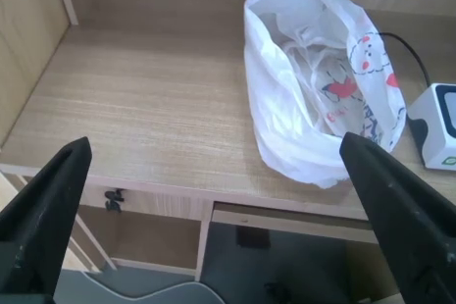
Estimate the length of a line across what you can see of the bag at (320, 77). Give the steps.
Physical span: about 19.2 cm
Endpoints: (249, 102), (387, 54)
Apparent span = sqrt((387 - 249)^2 + (102 - 54)^2) = 146 px
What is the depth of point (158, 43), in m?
0.589
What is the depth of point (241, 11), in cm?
64.6
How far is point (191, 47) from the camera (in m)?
0.585
